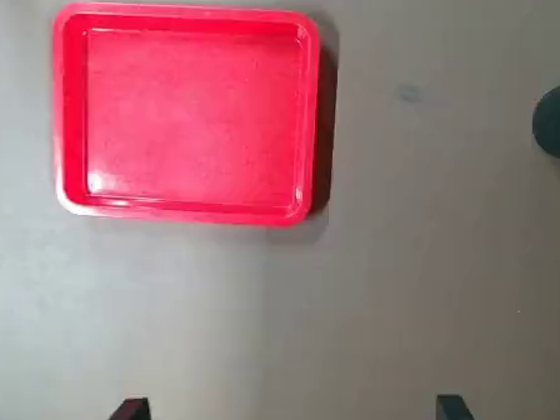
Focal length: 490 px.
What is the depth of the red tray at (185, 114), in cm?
62.0
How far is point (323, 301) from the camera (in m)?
0.658
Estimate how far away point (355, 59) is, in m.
0.617
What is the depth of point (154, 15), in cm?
58.6
